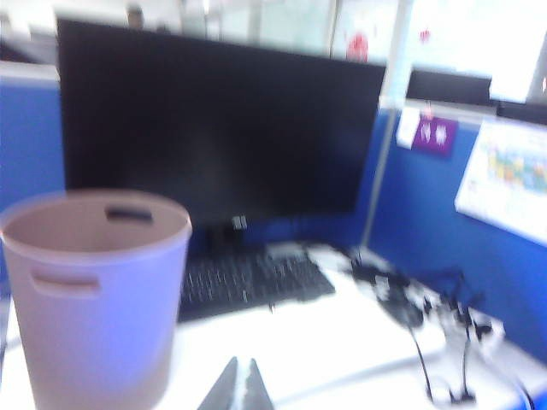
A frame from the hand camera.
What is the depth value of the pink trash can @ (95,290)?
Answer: Approximately 38.8 centimeters.
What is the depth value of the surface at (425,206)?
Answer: Approximately 102.6 centimeters.
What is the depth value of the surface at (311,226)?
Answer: Approximately 109.3 centimeters.
